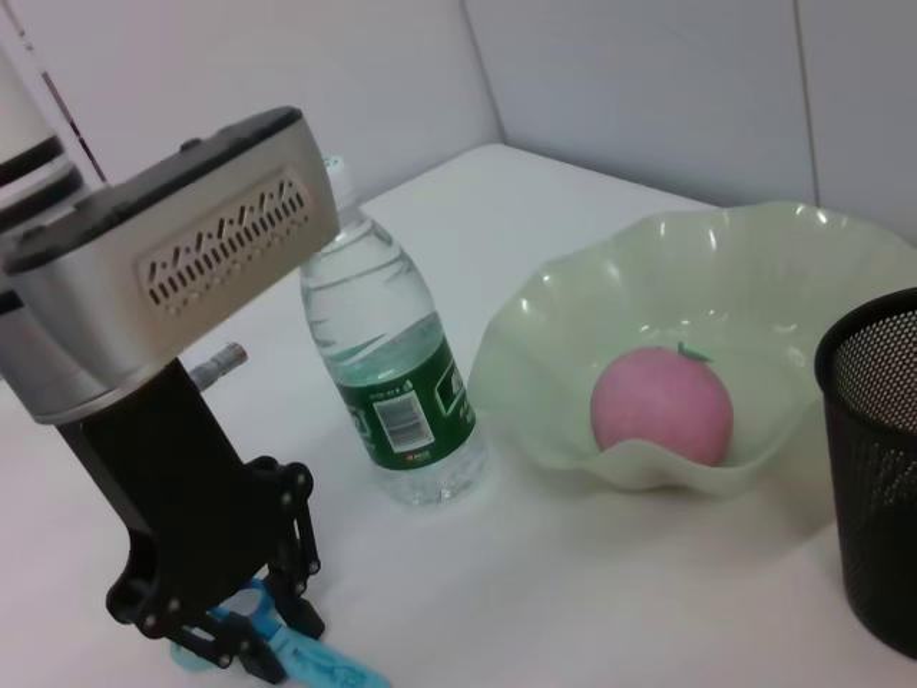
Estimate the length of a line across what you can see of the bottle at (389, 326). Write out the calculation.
True span ~ 5.8 cm
Endpoints: (323, 359), (434, 305)
Span in pixels = sqrt((434 - 323)**2 + (359 - 305)**2) = 123 px
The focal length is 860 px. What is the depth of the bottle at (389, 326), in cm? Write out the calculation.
Depth = focal length * true span / span in pixels = 860 * 5.8 / 123 = 40.6 cm
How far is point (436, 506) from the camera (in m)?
0.442
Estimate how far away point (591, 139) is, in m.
0.750
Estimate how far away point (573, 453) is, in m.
0.418
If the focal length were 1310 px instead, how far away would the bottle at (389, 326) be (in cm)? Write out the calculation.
Depth = focal length * true span / span in pixels = 1310 * 5.8 / 123 = 61.8 cm
